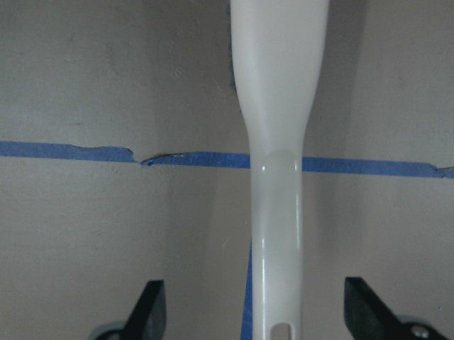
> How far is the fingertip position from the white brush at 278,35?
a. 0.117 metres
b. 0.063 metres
a
